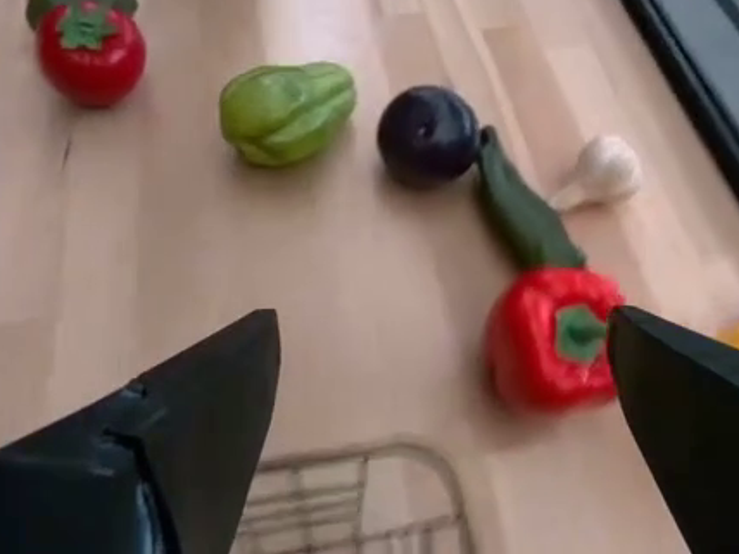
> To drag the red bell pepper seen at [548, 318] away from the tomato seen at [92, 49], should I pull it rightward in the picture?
Yes.
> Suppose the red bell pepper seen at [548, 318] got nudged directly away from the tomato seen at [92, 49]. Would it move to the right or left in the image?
Right.
